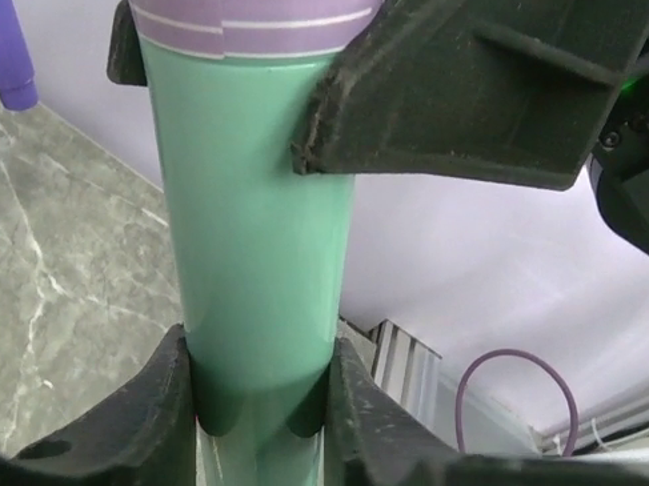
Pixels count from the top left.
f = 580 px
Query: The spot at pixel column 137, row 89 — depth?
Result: 60.7 centimeters
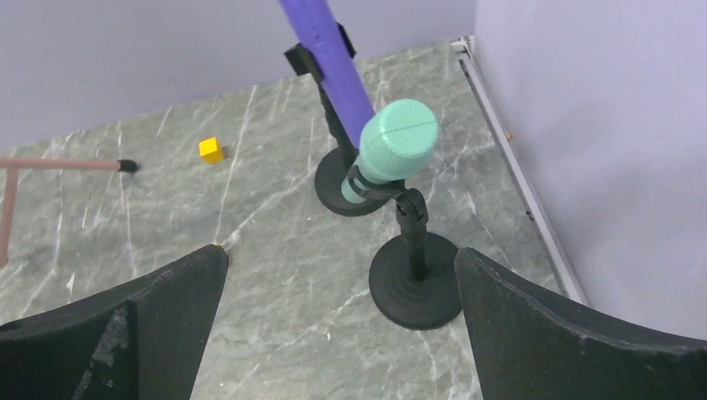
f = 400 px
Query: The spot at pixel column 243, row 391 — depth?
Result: 43.5 centimeters
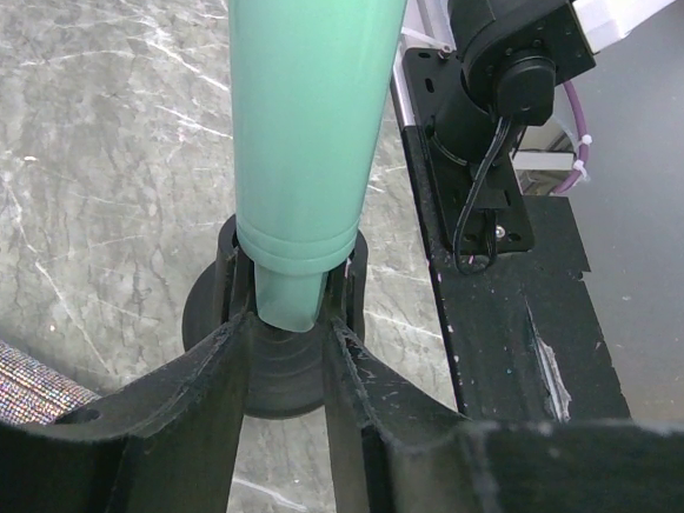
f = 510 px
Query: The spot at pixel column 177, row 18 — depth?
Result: 42.9 centimeters
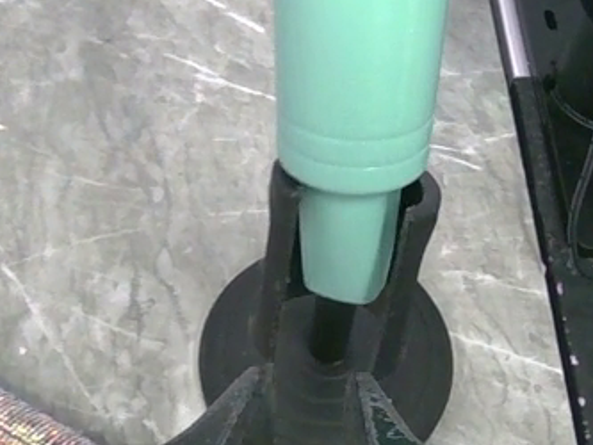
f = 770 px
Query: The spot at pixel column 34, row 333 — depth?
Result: 35.6 centimeters
